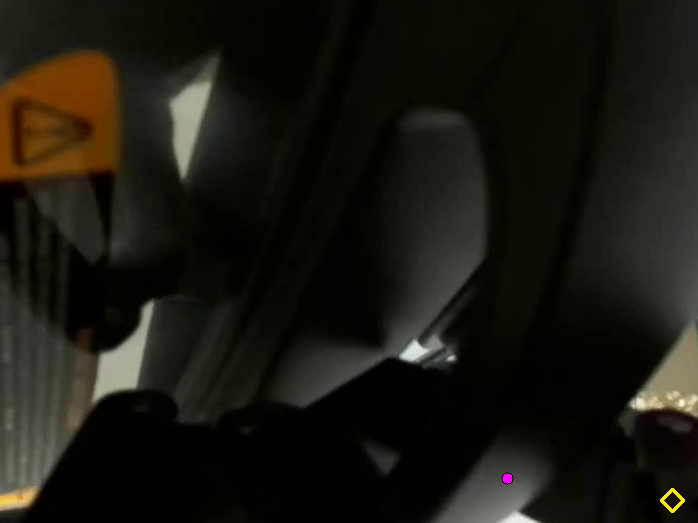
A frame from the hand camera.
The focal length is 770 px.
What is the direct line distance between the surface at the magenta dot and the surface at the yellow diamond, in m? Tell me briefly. Roughly 0.029 m in a straight line.
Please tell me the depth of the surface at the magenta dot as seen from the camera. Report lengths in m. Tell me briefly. 0.124 m, roughly.
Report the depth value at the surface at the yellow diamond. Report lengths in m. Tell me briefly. Close to 0.100 m.
